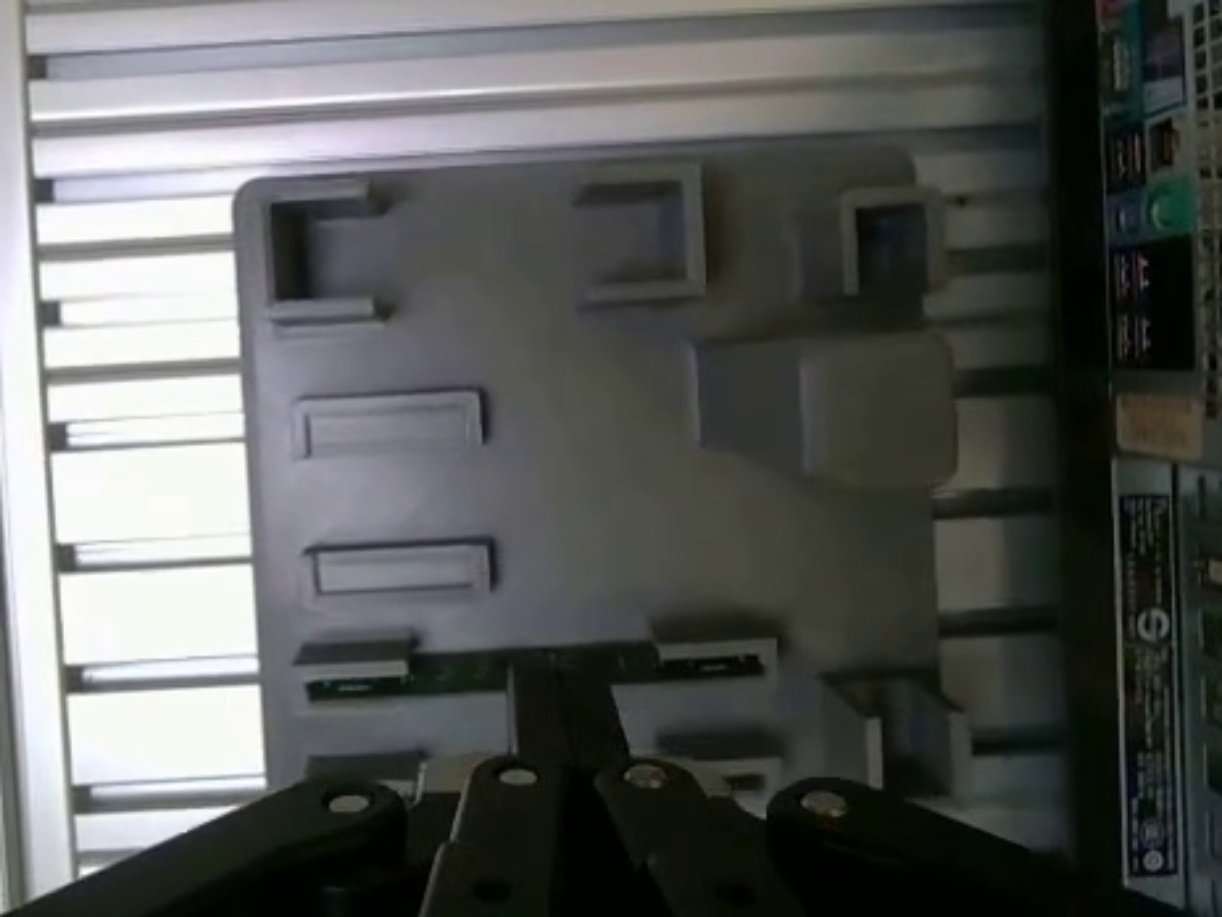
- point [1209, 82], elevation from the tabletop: 7 centimetres
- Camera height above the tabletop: 34 centimetres
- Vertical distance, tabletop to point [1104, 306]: 2 centimetres
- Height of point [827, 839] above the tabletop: 24 centimetres
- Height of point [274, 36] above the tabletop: 0 centimetres
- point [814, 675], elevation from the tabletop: 0 centimetres
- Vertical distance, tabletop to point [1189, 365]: 5 centimetres
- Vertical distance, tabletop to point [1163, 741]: 2 centimetres
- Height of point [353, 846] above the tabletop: 24 centimetres
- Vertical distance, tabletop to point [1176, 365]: 5 centimetres
